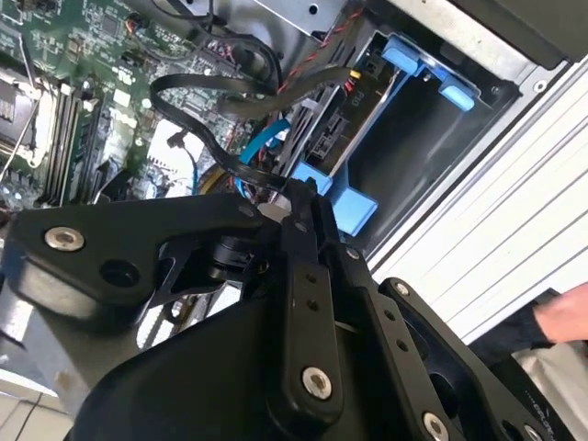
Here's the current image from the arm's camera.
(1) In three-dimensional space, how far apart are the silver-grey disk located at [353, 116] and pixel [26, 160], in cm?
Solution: 35.6 centimetres
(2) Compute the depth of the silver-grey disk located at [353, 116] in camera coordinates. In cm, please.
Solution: 18.2 centimetres
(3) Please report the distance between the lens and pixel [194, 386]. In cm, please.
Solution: 6.3 centimetres
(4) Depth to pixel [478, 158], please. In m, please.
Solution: 0.173 metres
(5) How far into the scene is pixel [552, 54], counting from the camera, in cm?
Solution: 14.4 centimetres
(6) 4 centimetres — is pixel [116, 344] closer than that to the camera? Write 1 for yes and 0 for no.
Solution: 0
